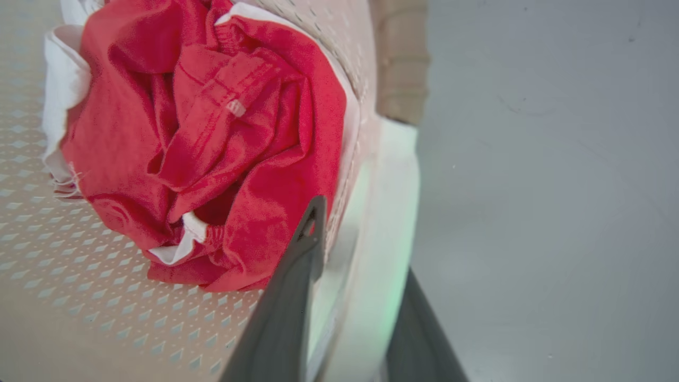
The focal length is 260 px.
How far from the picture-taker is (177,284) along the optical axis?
0.21 metres

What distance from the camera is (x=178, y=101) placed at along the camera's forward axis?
16.4 cm

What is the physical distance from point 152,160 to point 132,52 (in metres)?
0.07

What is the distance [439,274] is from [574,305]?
0.12 m

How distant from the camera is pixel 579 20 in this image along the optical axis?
0.578 feet

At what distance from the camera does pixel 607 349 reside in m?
0.22

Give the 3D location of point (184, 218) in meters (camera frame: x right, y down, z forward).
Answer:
(-0.109, 0.021, 0.185)

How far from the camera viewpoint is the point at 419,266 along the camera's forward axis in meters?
0.23

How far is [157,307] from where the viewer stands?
0.19m

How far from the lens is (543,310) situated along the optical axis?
0.720 feet

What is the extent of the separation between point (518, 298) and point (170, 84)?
315 millimetres

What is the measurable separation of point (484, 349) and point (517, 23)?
27.0cm

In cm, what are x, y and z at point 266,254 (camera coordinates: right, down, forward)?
(-4.9, 4.4, 17.7)

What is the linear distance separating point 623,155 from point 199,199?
314mm

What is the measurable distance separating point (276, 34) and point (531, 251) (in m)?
0.25

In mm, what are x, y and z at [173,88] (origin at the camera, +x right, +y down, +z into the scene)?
(-106, -65, 166)

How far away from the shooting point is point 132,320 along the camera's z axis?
0.18 meters

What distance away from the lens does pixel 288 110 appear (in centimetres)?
17.0
